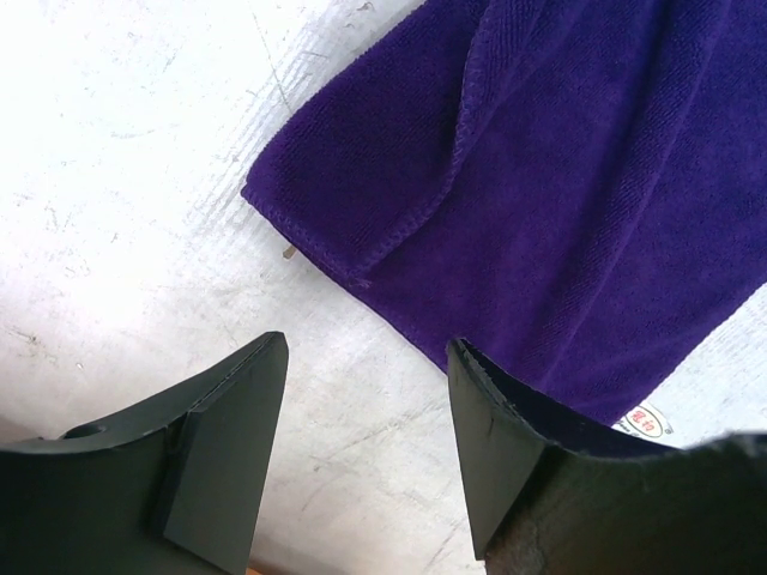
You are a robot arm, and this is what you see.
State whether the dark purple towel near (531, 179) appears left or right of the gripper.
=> right
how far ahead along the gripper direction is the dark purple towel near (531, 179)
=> 6.7 cm
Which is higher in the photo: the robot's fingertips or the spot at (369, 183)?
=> the spot at (369, 183)
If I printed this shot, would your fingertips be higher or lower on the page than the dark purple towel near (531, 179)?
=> lower
